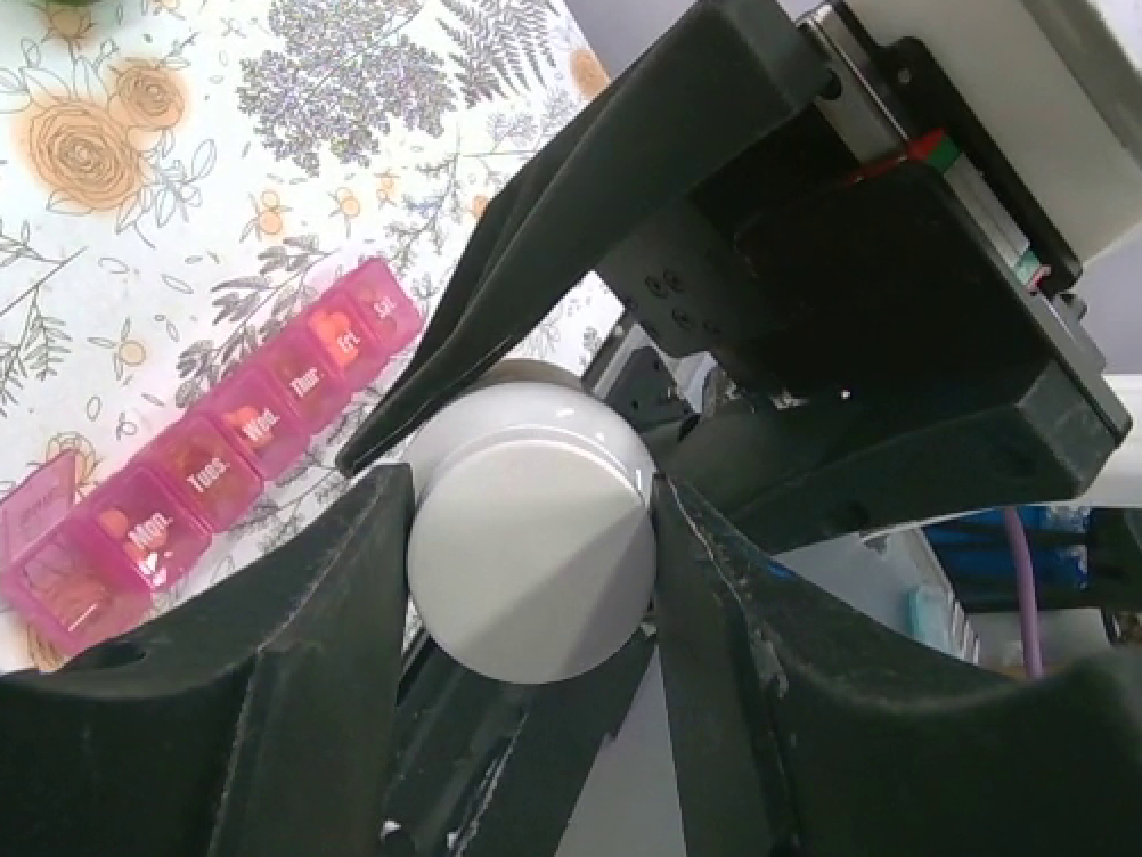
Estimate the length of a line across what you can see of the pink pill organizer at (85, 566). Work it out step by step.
Actual span ≈ 19.5 cm
Edge pixels: (15, 607), (398, 283)
Span in the image = √((398 - 15)² + (607 - 283)²) = 502 px
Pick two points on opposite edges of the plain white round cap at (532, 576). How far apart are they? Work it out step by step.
Actual span ≈ 3.9 cm
Edge pixels: (532, 436), (532, 682)
Span in the image = 682 - 436 = 246 px
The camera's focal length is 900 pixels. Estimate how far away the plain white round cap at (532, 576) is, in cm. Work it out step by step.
Distance = focal length · actual span / span in the image = 900 · 3.9 / 246 = 14.3 cm
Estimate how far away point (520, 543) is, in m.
0.14
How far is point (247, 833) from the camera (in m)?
0.07
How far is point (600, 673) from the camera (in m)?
0.48
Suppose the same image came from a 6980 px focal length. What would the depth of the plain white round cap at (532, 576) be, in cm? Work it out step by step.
Distance = focal length · actual span / span in the image = 6980 · 3.9 / 246 = 110.7 cm
